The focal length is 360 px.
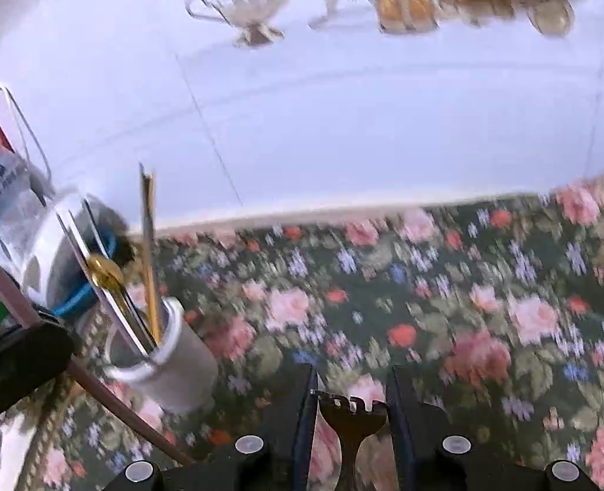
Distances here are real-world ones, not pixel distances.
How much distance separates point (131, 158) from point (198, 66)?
181mm

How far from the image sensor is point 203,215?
51.4cm

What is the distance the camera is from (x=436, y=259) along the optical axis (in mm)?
381

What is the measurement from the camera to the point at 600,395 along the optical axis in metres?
0.209

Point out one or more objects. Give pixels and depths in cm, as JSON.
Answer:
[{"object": "flowered cloth", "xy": [474, 322], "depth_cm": 31.2}, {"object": "gold-coloured stick", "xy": [148, 252], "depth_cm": 31.3}, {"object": "small dark fork", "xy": [351, 431], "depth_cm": 10.5}]

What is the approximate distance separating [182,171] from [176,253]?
13.6cm

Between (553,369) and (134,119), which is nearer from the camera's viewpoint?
(553,369)

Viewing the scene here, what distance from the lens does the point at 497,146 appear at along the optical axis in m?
0.336

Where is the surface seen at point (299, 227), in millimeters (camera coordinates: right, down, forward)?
(-3, -23, 461)

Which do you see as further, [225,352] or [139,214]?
[139,214]

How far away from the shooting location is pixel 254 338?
14.77 inches

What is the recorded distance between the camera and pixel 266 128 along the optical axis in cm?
39.5

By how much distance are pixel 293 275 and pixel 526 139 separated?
308 millimetres

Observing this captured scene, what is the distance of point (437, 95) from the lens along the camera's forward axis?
320 mm

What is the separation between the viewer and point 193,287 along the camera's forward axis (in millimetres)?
468

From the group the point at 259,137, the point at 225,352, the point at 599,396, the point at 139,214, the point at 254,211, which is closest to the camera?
the point at 599,396

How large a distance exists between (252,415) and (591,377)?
31.9 centimetres

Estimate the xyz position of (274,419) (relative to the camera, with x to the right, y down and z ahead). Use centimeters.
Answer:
(-0.8, 4.3, 8.2)
